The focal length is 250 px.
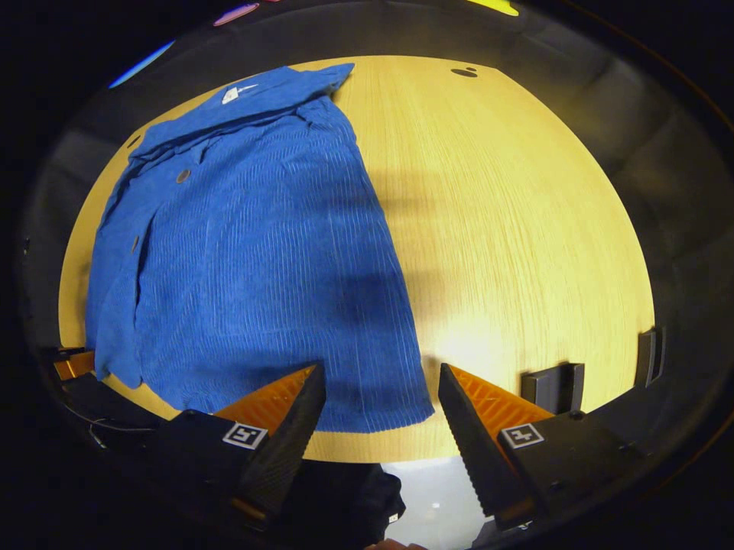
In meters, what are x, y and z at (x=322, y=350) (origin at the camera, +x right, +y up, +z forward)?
(-0.028, -0.053, 0.145)

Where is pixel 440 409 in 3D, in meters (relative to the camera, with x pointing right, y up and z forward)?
(0.049, -0.103, 0.137)

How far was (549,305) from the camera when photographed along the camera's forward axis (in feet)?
0.499

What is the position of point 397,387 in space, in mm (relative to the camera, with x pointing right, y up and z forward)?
(18, -80, 138)

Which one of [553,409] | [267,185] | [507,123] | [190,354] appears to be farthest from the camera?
[507,123]

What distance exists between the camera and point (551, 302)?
0.153m

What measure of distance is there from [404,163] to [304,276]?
0.140 metres

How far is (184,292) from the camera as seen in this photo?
155 mm

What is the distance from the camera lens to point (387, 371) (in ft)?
0.464

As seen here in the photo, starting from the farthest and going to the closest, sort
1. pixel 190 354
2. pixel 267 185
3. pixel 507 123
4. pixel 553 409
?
pixel 507 123
pixel 267 185
pixel 190 354
pixel 553 409

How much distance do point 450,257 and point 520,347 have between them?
9.2 centimetres

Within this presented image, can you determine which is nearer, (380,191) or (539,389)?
(539,389)

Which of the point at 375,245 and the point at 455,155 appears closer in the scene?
the point at 375,245

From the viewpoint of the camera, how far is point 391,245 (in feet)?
0.548

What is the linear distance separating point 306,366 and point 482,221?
0.579ft

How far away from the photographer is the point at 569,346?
141 mm

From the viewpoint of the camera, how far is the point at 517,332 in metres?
0.149

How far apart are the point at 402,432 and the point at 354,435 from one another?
3.3 cm

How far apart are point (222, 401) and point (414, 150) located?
11.36 inches

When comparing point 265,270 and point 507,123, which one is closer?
point 265,270

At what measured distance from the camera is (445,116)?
0.225 meters

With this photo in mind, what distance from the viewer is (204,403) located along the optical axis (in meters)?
0.131
